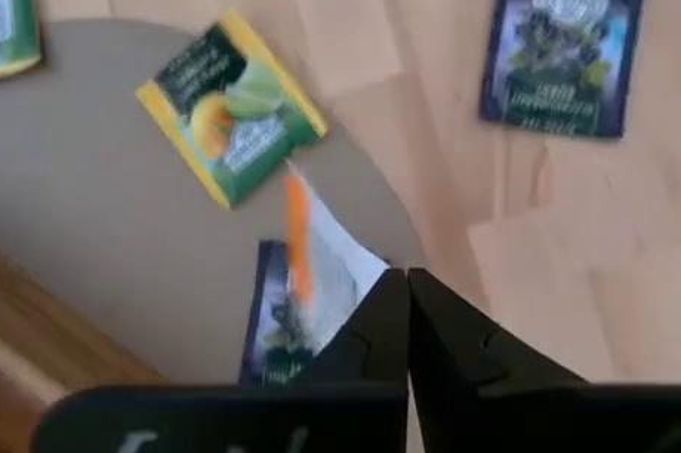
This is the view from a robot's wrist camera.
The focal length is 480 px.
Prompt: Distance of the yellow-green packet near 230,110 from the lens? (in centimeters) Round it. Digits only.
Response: 23

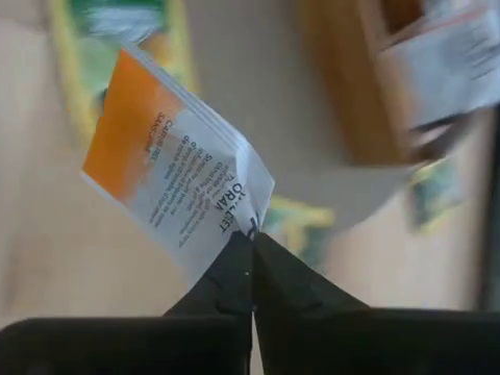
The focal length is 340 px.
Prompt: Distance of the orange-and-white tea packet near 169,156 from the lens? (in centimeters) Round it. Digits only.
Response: 10

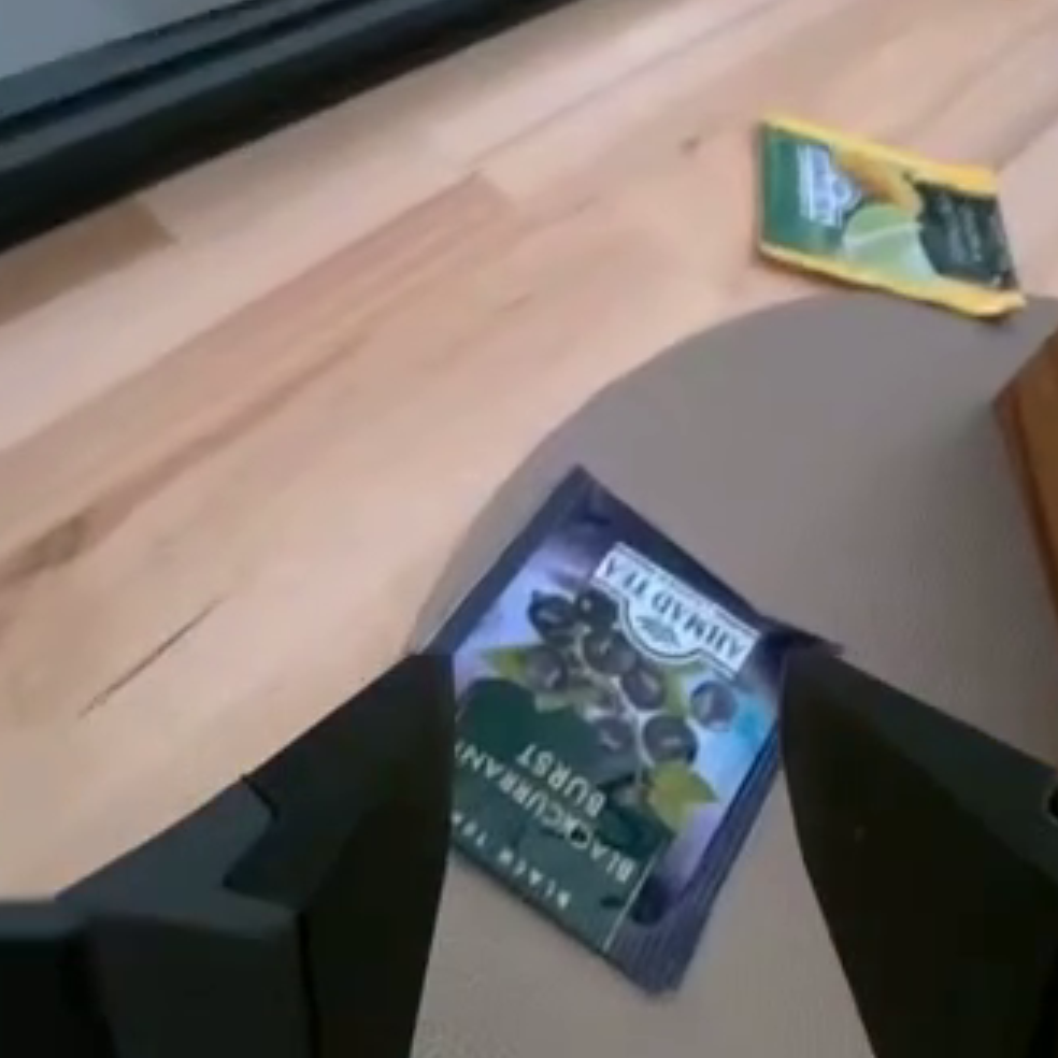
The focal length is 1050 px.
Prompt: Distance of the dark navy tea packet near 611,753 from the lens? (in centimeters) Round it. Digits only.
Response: 18

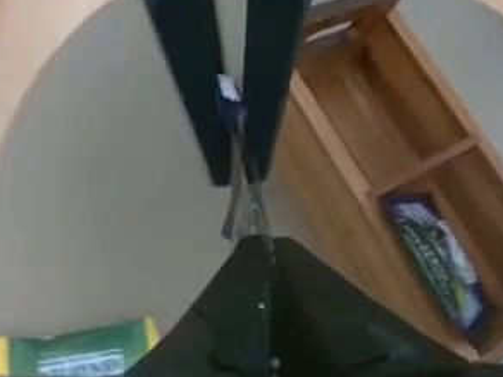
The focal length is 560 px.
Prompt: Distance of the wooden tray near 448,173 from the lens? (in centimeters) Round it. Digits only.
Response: 26

